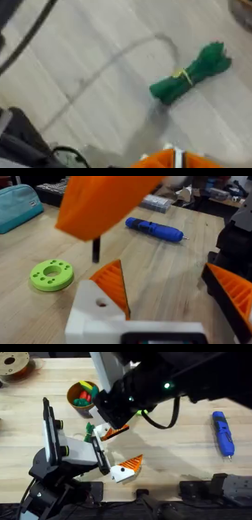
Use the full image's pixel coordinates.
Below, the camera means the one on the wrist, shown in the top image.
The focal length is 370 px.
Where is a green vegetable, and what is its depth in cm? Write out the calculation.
Position in the image: (191, 74)
Edges: (153, 96), (225, 52)
Apparent size = √((225 - 153)² + (96 - 52)²) = 84 px
Real size ≈ 9.7 cm
Distance = focal length × real size / apparent size = 370 × 9.7 / 84 = 42.7 cm
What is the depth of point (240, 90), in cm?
43.4
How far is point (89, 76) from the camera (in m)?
0.473
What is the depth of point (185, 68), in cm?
44.7
